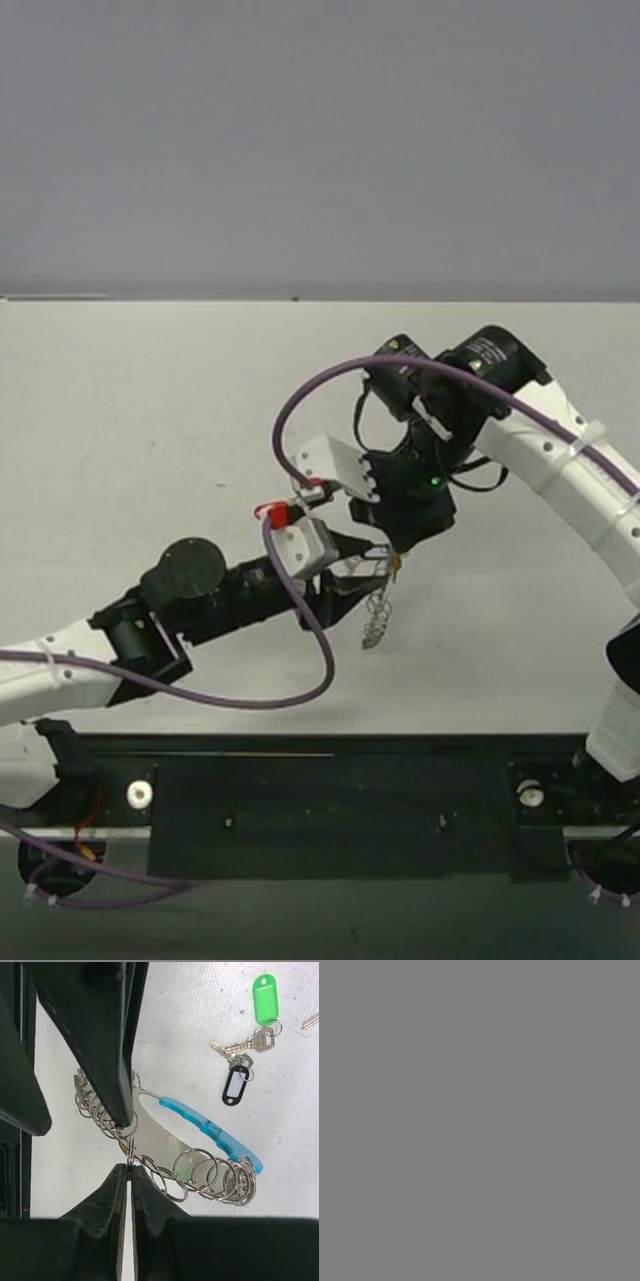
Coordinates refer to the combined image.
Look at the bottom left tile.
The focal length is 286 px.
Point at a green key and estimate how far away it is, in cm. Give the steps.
Location: (264, 999)
Endpoints: (254, 1001), (277, 999)
Size in pixels = sqrt((277 - 254)^2 + (1001 - 999)^2) = 23 px
Actual size: about 2.3 cm
Depth = focal length * actual size / size in pixels = 286 * 2.3 / 23 = 28.6 cm
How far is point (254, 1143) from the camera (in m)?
0.36
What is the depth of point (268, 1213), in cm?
40.3
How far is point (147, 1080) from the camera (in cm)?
33.9
